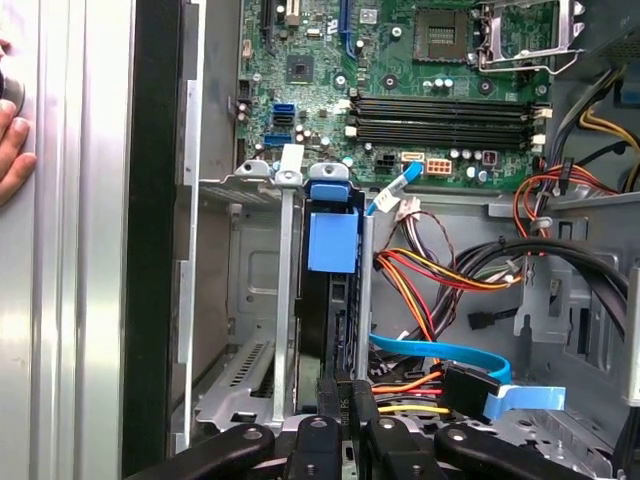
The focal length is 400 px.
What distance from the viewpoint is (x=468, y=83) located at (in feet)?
1.01

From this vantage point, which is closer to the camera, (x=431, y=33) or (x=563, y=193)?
(x=563, y=193)

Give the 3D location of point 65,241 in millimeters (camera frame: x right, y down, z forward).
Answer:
(-221, -3, 340)

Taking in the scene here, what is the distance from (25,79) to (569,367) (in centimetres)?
48.3

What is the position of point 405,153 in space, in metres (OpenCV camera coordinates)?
(0.066, -0.071, 0.304)

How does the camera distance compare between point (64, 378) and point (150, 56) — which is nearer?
point (150, 56)

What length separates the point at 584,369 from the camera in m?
0.25

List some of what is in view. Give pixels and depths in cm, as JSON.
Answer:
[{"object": "disk", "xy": [332, 241], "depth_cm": 17.6}]

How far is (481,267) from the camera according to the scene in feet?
0.93

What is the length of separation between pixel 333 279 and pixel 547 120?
0.25m

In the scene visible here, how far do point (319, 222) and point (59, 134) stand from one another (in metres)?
0.29

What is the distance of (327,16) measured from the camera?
31.0 centimetres

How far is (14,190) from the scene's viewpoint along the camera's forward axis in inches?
13.22

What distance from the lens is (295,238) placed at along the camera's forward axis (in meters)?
0.18

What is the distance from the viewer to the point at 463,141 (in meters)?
0.30

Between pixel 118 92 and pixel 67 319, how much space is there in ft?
0.66

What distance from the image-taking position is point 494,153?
0.30 meters

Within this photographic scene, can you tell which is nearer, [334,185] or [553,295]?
[334,185]
